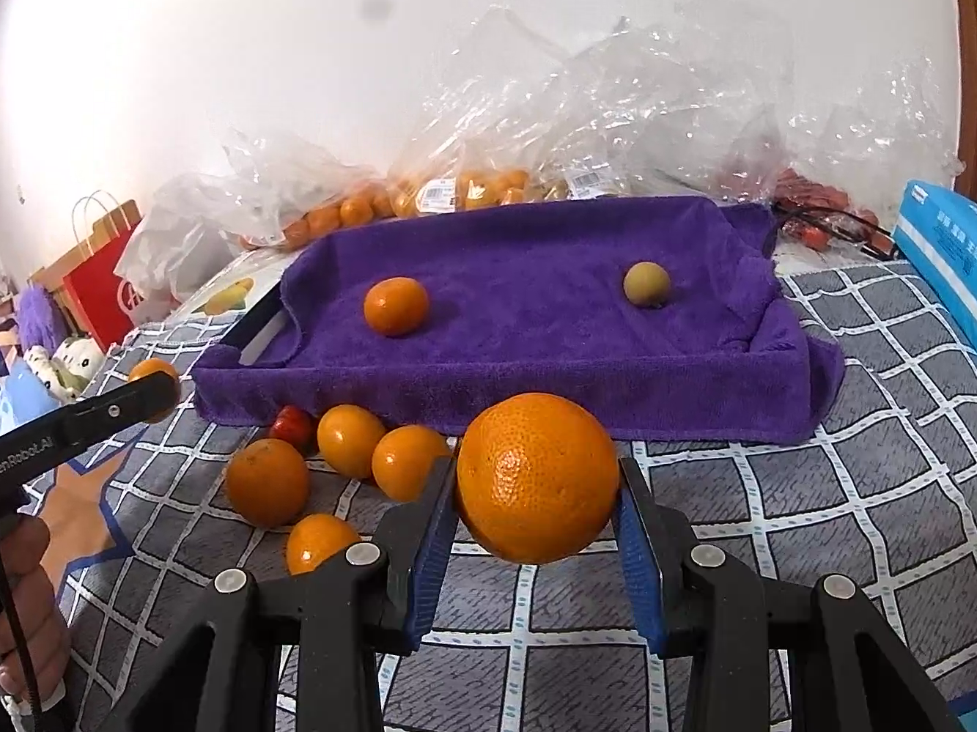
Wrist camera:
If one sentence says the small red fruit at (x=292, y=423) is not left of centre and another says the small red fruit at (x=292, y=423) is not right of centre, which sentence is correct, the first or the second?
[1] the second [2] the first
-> 1
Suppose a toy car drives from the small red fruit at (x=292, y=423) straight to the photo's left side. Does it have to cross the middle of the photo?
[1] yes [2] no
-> 2
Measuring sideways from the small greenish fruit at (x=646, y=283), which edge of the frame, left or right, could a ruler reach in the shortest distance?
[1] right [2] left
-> 1
